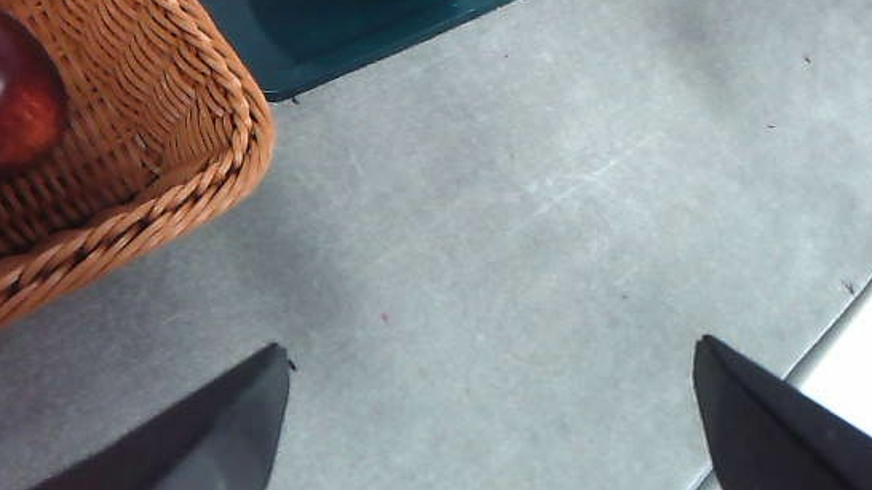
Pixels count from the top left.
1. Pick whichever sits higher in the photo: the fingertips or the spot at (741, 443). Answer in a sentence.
The fingertips are higher in the photo.
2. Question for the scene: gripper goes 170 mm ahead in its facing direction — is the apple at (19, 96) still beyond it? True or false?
false
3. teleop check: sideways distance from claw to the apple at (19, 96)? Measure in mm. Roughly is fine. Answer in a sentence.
I'd say 155 mm to the left.
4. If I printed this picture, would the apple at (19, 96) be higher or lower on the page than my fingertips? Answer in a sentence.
In the picture, the apple at (19, 96) appears higher than the fingertips.
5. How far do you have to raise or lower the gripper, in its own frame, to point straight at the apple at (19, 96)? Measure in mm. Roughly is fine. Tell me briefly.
A correction of 15 mm up.
